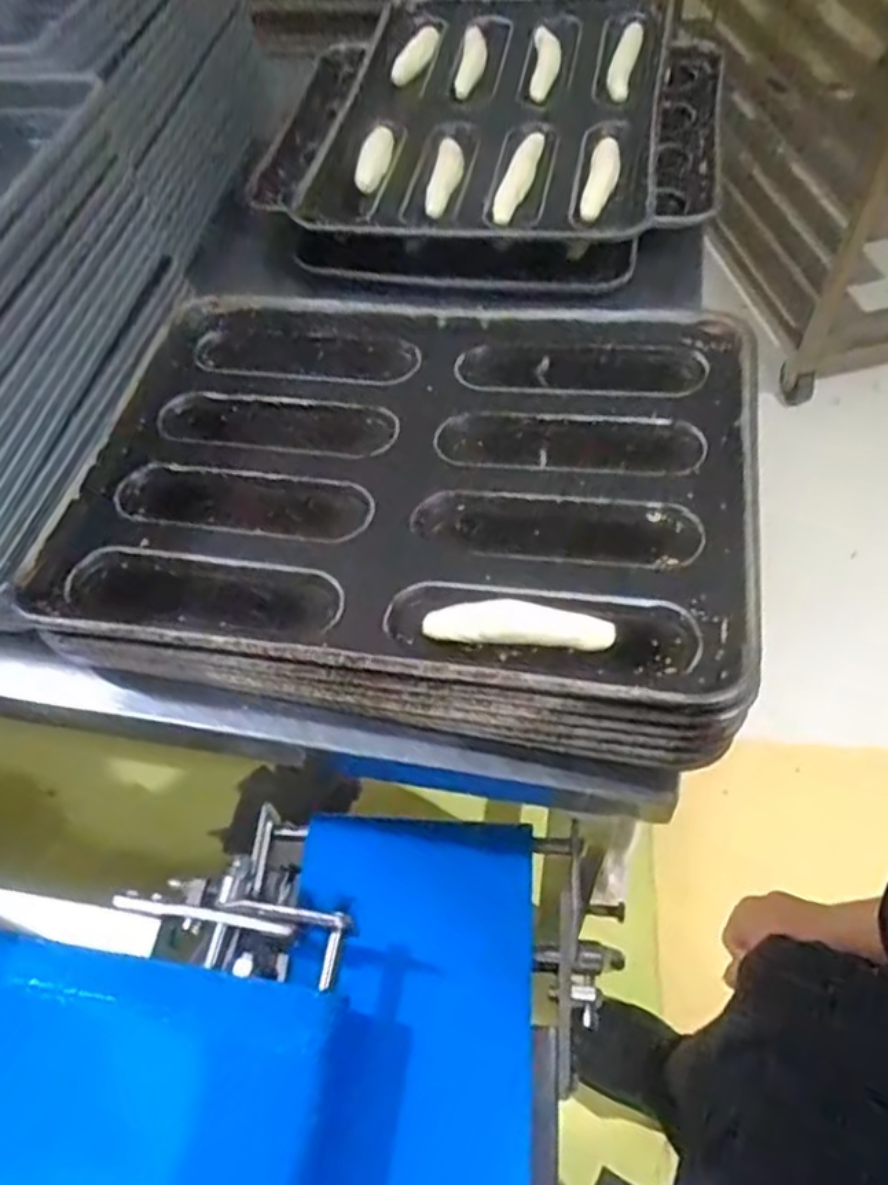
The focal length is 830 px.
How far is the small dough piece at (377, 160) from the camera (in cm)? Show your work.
Opposite edges: (384, 125), (365, 195)
Real size ~ 8.3 cm
Size in pixels = sqrt((384 - 365)**2 + (195 - 125)**2) = 73 px
Distance from the camera = focal length * real size / size in pixels = 830 * 8.3 / 73 = 94.4 cm
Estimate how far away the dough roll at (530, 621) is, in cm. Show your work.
Opposite edges: (423, 618), (616, 629)
Real size ~ 13.2 cm
Size in pixels = sqrt((616 - 423)**2 + (629 - 618)**2) = 193 px
Distance from the camera = focal length * real size / size in pixels = 830 * 13.2 / 193 = 56.8 cm
